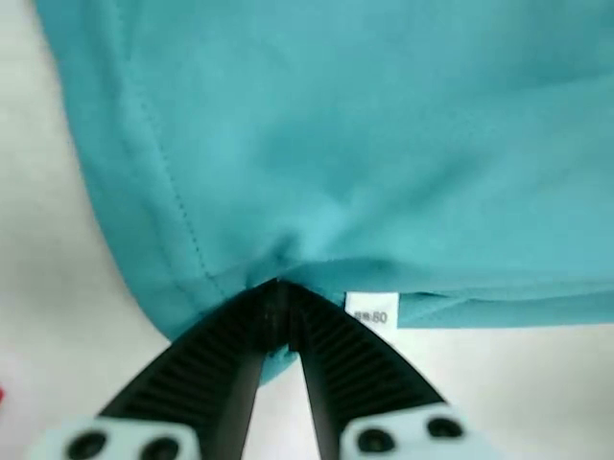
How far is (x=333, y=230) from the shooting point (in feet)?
0.41

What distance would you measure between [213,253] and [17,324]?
61 mm

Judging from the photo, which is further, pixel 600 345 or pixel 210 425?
pixel 600 345

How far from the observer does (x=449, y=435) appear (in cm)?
7.7

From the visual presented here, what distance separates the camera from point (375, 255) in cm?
12.9

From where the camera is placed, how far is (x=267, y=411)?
0.14 m

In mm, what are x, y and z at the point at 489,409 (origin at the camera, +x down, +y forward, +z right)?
(59, 143, 60)

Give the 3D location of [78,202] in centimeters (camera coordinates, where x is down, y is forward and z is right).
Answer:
(-0.7, 11.4, -6.0)

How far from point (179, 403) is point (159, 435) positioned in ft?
0.04

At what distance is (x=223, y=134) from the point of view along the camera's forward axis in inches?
4.56

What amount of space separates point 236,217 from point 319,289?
0.110 ft

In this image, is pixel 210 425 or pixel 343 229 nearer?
pixel 210 425

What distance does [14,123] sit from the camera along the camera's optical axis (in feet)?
0.34

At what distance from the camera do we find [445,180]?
12.5cm

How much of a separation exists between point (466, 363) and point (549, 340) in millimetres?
26

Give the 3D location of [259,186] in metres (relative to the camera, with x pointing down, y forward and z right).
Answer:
(-0.012, 0.120, -0.013)

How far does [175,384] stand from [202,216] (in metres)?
0.05

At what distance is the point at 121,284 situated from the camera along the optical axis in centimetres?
12.3

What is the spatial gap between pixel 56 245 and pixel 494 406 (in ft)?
0.47

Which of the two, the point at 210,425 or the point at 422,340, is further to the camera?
the point at 422,340

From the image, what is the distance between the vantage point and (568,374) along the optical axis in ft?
0.45
